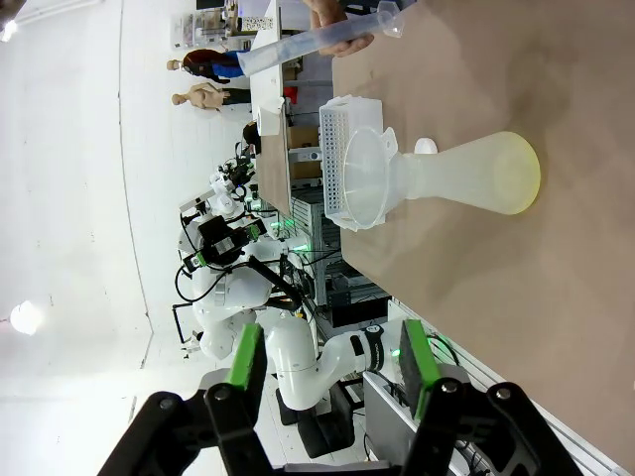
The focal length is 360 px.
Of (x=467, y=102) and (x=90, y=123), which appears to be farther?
(x=90, y=123)

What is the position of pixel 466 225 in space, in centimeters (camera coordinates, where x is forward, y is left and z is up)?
(52.1, -22.6, 2.6)

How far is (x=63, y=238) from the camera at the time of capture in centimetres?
373.8

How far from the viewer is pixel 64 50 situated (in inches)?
128.07

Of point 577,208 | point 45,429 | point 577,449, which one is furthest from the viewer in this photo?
point 45,429

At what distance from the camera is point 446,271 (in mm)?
584

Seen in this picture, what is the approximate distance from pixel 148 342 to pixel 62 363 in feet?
3.837

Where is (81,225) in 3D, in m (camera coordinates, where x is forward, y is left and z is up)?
(3.801, 2.929, 0.214)

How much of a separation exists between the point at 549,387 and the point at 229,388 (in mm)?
444

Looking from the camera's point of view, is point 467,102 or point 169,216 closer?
point 467,102

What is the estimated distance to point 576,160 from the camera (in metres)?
0.315

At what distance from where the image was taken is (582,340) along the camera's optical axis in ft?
1.064

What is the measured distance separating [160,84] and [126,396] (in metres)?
3.548

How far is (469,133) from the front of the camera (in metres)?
0.481

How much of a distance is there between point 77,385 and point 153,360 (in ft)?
3.170

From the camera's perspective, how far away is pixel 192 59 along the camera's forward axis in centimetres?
330.4

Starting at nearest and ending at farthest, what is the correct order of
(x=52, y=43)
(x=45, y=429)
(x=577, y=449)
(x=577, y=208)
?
1. (x=577, y=208)
2. (x=577, y=449)
3. (x=45, y=429)
4. (x=52, y=43)

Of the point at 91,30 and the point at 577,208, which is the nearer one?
the point at 577,208

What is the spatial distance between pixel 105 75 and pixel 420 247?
451.1 centimetres

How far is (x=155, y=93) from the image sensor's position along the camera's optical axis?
383.3cm

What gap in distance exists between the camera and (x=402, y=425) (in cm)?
96.3

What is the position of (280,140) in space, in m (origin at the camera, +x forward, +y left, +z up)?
(1.750, 0.191, 0.512)

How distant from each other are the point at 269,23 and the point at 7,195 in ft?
13.600
